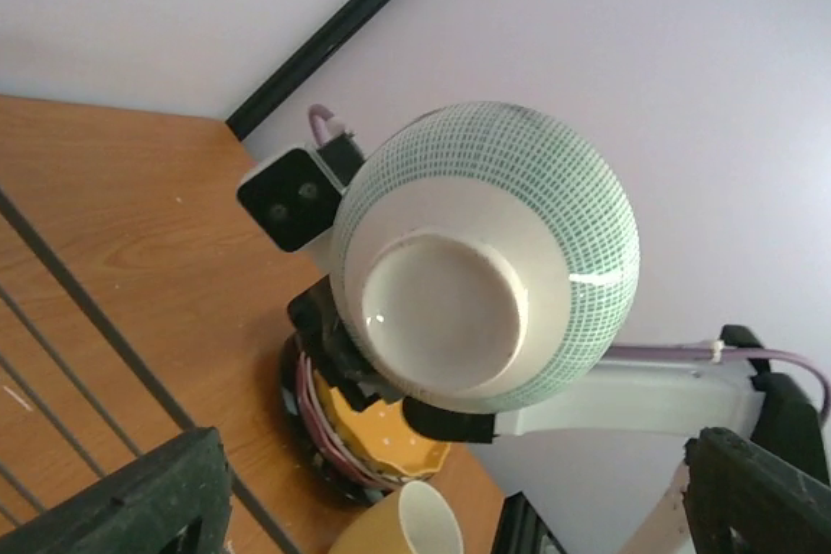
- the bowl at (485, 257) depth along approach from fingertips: 6 cm
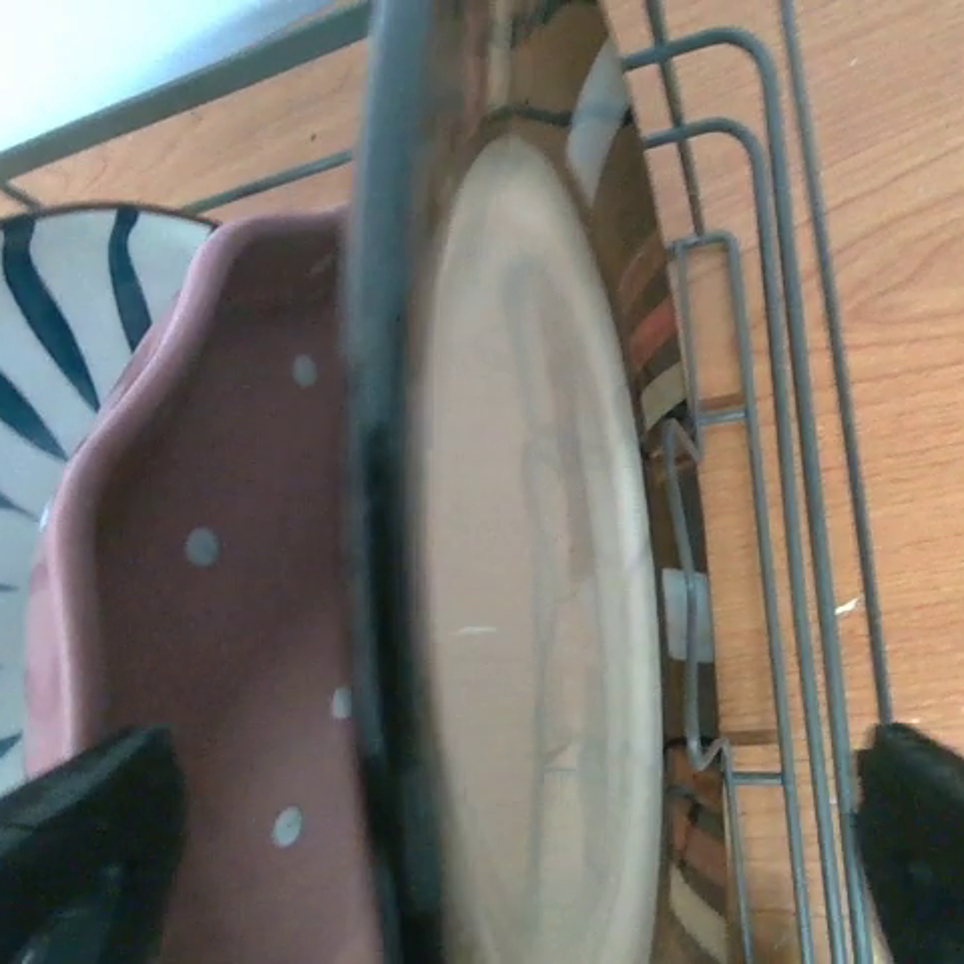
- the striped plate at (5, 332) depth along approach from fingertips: 8 cm
